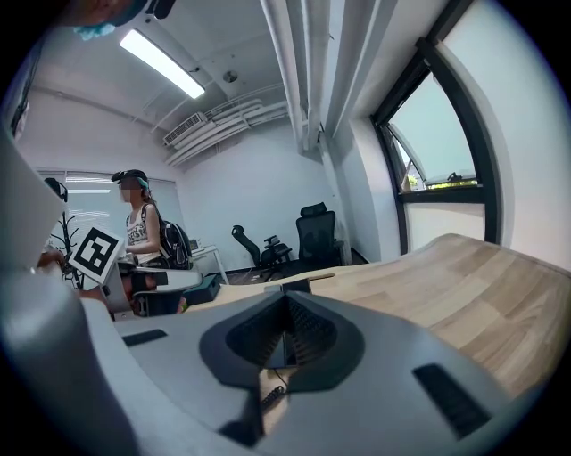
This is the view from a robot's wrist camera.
Input: What's the camera's distance to pixel (238, 261), in cm? Round it. Answer in JSON.
Output: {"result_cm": 256}
Input: Depth order question: does pixel (177, 208) come after pixel (331, 118) going away from the camera? Answer in JSON.
Output: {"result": true}
Input: What's the range from the camera to pixel (377, 143), in cm? Round it. Answer in JSON.
Output: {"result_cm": 103}
